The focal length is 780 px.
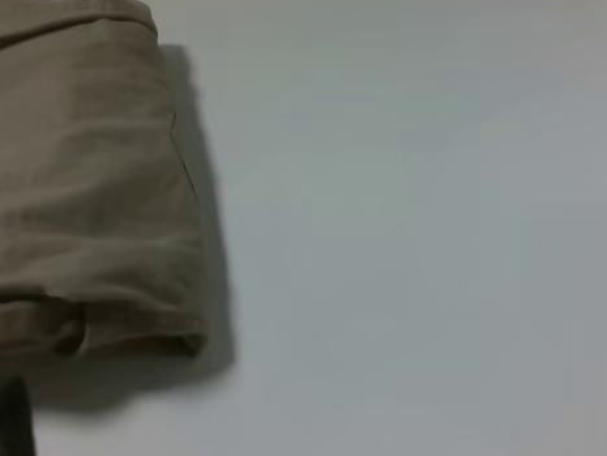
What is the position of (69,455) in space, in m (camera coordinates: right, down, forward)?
(-0.113, 0.110, 0.385)

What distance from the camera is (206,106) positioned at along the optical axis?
21.38 inches

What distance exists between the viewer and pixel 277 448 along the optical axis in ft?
1.257

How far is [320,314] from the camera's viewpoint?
16.99 inches

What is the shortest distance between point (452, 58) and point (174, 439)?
0.338m

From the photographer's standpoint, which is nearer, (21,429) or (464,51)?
(21,429)

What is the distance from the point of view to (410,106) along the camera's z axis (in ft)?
1.766

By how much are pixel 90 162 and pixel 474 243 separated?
0.730 ft

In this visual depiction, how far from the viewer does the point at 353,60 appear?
22.50 inches

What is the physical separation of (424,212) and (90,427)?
0.739 ft

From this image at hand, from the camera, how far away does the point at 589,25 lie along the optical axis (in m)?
0.590

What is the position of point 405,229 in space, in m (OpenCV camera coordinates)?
(0.061, 0.001, 0.469)

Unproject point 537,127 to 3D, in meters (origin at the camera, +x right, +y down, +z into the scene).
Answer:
(0.155, -0.067, 0.522)

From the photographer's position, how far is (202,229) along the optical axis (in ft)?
1.551

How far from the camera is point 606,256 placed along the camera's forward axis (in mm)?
452

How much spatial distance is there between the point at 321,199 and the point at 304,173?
0.025m

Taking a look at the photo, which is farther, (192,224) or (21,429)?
(192,224)

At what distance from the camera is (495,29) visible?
59.1 cm

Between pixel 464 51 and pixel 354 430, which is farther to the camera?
pixel 464 51

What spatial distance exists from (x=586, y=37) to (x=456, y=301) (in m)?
0.264

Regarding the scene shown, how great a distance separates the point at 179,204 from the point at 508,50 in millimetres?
282

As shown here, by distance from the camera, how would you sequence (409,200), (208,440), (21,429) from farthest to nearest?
(409,200) > (208,440) > (21,429)

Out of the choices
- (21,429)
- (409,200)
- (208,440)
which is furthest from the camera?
(409,200)
